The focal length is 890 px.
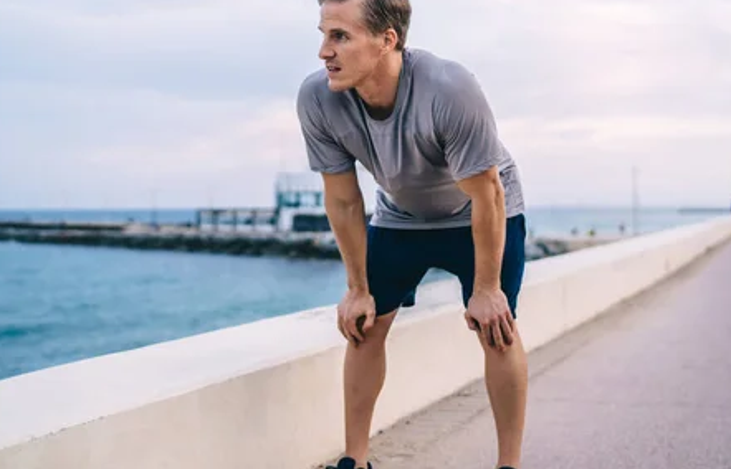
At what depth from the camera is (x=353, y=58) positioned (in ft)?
8.24

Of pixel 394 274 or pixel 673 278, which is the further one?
pixel 673 278

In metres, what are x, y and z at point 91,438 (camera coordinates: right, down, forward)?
(-0.68, 0.51, 2.23)

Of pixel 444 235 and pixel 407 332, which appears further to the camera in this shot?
pixel 407 332

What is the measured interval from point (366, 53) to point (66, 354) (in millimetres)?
23970

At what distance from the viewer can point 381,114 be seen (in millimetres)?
2689

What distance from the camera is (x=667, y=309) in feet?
28.3

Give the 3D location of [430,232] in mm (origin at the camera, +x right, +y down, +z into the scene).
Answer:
(216, -9, 2950)

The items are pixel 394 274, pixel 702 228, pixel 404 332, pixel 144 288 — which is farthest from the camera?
pixel 144 288

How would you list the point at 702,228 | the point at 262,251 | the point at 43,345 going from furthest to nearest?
the point at 262,251, the point at 43,345, the point at 702,228

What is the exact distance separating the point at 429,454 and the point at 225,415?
3.51ft

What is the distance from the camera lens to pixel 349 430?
2992 millimetres

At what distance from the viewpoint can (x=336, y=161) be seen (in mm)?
2785

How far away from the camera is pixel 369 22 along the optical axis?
2.52 meters

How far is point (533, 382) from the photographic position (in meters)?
5.07

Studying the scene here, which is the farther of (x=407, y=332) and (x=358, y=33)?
(x=407, y=332)

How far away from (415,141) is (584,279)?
205 inches

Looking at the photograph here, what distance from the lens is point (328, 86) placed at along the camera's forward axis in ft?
8.84

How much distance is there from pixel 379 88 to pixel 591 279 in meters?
5.57

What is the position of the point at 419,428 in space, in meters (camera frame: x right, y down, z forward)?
(0.24, 0.85, 3.93)

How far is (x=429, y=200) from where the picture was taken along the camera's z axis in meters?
2.86

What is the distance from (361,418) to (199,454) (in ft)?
1.91

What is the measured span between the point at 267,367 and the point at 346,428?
1.13 ft
